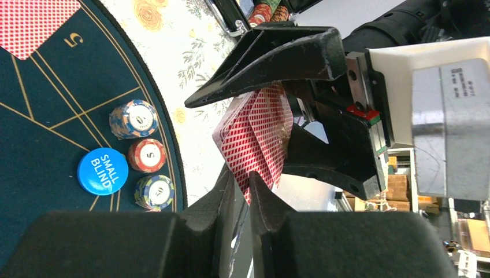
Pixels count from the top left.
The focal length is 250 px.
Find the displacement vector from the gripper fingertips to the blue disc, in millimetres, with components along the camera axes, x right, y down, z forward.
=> (-148, 10, 109)
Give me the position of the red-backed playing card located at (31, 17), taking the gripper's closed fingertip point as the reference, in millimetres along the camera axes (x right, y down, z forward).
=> (-195, -132, 77)
